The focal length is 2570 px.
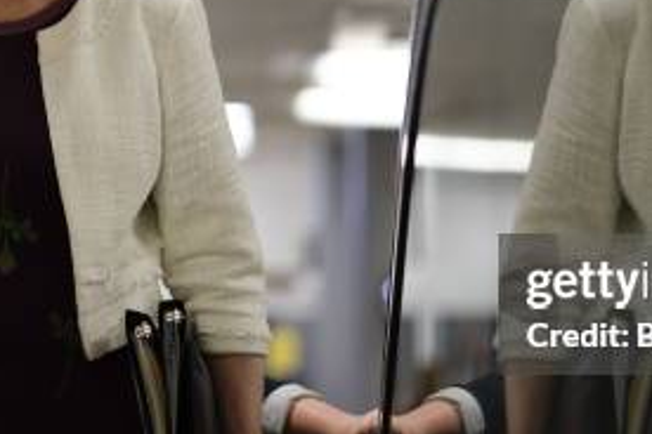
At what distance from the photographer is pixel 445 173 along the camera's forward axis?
2.90 m

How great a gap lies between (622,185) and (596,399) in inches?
8.4

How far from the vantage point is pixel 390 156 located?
3123 mm

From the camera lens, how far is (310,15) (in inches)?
123

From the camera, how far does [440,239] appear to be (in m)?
2.90

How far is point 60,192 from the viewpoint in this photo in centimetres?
271

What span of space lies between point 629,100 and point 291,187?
670 mm

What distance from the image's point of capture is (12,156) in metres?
2.72

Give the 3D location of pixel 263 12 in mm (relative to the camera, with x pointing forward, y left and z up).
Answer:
(3092, 76, 246)

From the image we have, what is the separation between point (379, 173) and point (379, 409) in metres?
0.29

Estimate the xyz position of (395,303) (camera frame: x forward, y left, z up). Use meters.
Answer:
(3.04, -0.08, -0.10)

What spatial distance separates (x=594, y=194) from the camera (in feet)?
8.45

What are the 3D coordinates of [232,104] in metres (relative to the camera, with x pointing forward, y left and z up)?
(3.05, 0.11, 0.13)

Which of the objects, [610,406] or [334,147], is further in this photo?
[334,147]

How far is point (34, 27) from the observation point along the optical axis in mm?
2757

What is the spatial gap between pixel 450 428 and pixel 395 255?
0.92ft

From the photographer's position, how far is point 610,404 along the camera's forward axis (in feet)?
8.31

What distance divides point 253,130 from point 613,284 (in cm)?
64

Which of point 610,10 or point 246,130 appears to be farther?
point 246,130

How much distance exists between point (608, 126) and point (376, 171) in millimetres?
613
